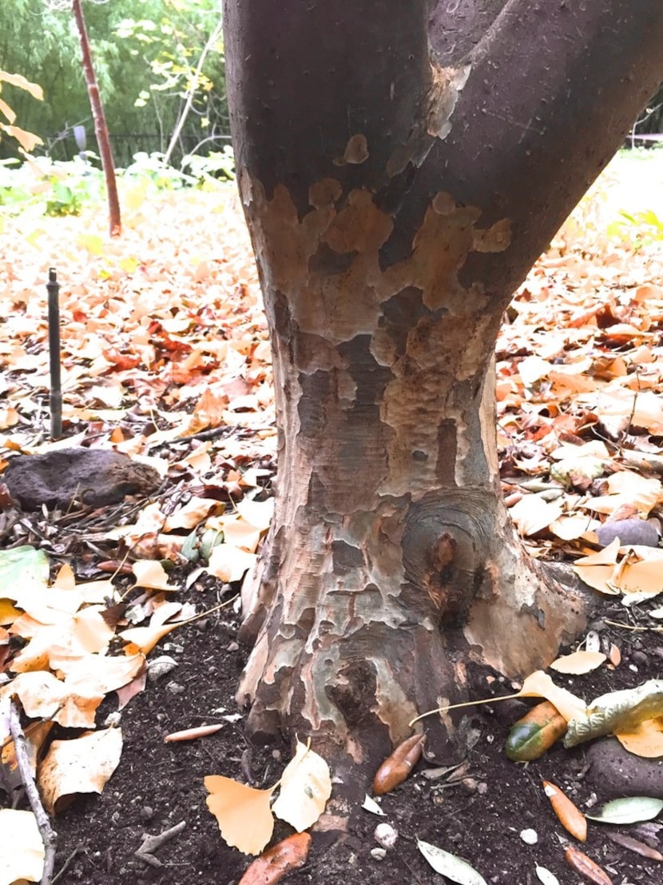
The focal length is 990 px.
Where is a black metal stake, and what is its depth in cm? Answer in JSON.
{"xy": [55, 354], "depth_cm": 161.7}
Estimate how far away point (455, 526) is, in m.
0.893
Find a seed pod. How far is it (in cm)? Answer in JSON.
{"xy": [398, 765], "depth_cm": 85.7}
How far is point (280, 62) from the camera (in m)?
0.700
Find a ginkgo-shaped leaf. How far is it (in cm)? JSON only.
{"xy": [303, 788], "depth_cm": 82.6}
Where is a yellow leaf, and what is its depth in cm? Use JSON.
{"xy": [79, 766], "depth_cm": 88.6}
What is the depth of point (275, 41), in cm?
69.7
